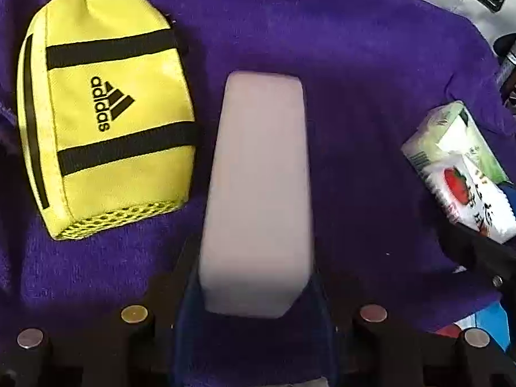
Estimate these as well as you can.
Question: For a vector drawn from the yellow pouch to the pale lilac block at (x=258, y=196) in image coordinates, does its horizontal component point right or left?
Answer: right

Question: Would moving the yellow pouch a bit to the right, as the camera sees it, bring it sideways closer to the pale lilac block at (x=258, y=196)?
Answer: yes

